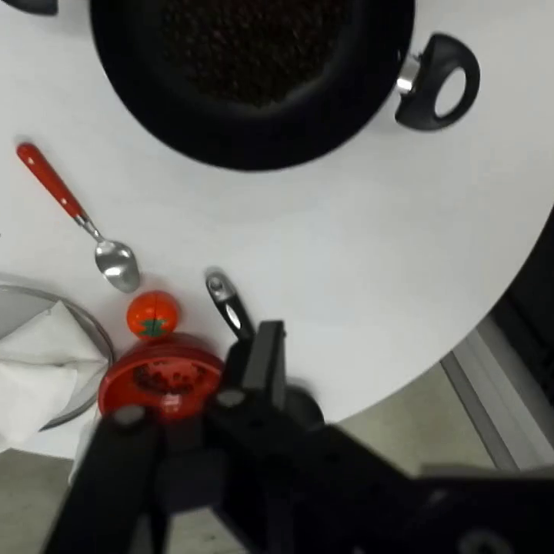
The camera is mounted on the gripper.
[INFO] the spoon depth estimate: 0.58 m
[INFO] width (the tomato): 0.06 m
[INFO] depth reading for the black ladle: 0.68 m
